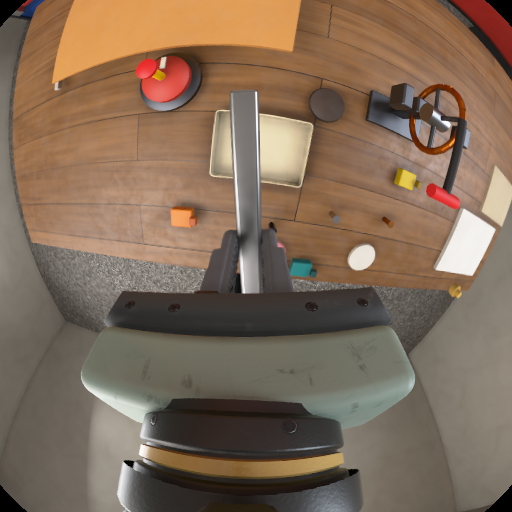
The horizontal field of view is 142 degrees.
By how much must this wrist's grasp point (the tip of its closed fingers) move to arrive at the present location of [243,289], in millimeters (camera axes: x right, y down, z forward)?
(-6, 41, 12)

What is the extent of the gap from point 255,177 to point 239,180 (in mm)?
10

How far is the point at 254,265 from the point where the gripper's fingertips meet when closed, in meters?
0.020

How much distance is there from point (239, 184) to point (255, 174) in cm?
1.2

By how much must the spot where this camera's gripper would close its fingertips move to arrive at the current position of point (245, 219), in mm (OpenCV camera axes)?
(-3, -13, -22)

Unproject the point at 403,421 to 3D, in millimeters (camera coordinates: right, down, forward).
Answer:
(2068, 2320, 1698)

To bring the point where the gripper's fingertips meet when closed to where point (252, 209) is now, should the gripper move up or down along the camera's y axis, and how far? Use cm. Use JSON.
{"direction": "up", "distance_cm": 1.9}

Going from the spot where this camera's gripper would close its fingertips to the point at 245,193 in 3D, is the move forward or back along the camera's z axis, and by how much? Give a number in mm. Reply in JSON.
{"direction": "back", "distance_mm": 32}

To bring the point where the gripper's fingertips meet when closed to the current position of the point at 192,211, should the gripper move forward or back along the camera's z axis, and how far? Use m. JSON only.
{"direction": "forward", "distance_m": 0.353}

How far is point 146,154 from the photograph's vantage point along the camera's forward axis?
44.5 centimetres

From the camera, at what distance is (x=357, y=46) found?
28.1 centimetres

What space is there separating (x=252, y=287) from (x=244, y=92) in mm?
146

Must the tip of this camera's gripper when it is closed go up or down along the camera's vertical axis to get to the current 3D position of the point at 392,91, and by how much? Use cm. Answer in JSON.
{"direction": "up", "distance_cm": 30.2}

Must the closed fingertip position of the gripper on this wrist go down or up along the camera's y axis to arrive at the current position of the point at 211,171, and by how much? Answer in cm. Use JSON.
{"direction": "up", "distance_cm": 18.8}

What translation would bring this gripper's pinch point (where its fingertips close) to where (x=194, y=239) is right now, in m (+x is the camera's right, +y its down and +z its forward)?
(-0.174, -0.036, 0.419)

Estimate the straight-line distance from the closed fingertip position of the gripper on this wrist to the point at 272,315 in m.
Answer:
0.101

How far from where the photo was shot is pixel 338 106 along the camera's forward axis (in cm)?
36.8

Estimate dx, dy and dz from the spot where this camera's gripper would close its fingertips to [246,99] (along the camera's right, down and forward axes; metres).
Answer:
(-0.001, -0.081, -0.065)

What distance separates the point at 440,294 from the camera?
1936 mm

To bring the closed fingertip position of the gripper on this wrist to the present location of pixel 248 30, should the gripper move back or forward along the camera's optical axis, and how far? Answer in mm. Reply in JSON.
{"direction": "forward", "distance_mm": 60}
